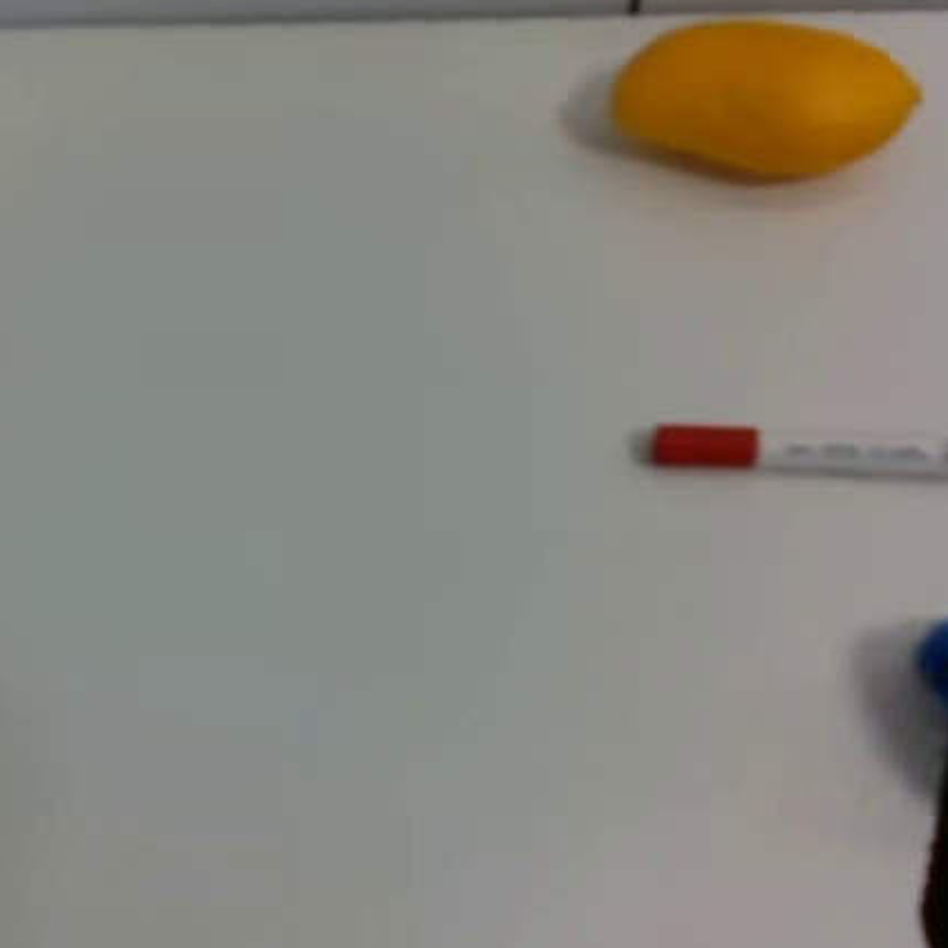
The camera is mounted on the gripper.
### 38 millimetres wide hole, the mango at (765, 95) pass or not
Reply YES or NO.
NO

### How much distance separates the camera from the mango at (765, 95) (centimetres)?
around 54.7 centimetres

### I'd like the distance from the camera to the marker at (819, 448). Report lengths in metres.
around 0.511 metres

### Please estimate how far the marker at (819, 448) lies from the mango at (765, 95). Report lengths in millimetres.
around 147 millimetres

